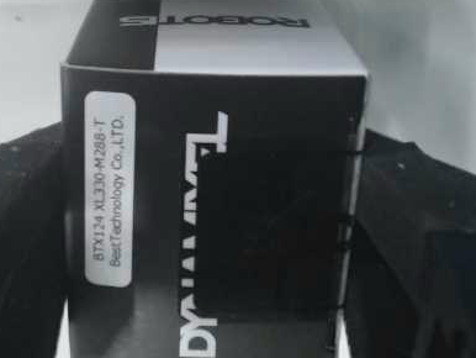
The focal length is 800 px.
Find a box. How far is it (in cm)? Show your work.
Location: (212, 105)
Edge pixels: (67, 180), (357, 180)
Apparent size = 357 - 67 = 290 px
Real size ≈ 4.5 cm
Distance from the camera = focal length * real size / apparent size = 800 * 4.5 / 290 = 12.4 cm
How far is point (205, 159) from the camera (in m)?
0.123
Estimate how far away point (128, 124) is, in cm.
12.2
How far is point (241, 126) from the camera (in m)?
0.121
